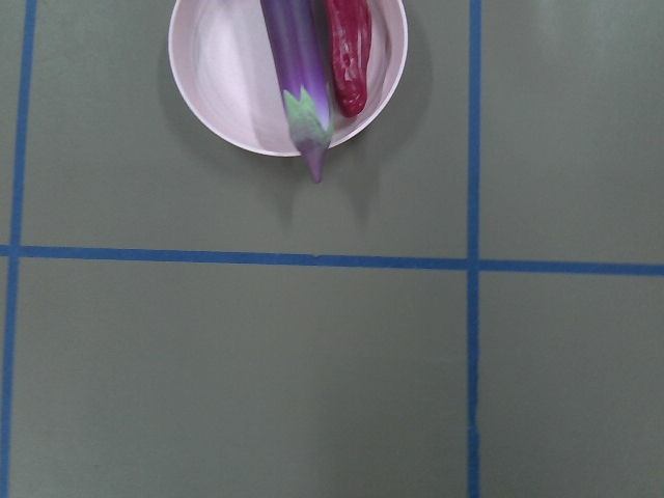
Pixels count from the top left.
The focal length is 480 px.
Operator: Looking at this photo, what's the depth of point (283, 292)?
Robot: Around 0.421 m.
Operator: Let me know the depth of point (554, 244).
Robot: Around 0.412 m.
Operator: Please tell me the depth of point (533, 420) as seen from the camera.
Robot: Around 0.405 m.
